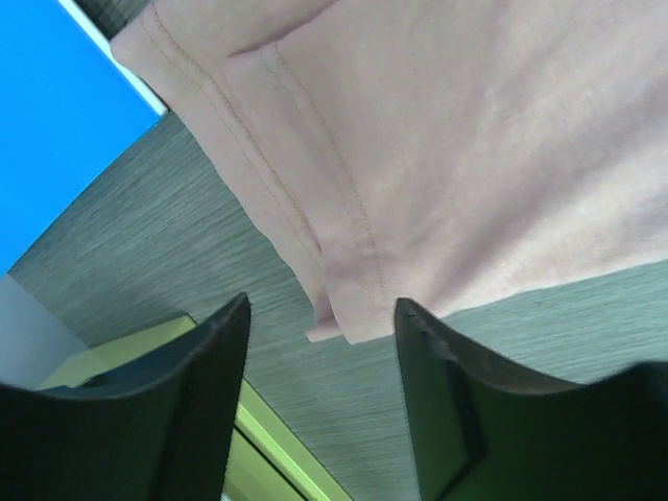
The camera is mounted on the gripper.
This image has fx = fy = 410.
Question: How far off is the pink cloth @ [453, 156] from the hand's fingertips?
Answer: 7.4 cm.

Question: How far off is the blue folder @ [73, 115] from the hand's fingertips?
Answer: 13.4 cm.

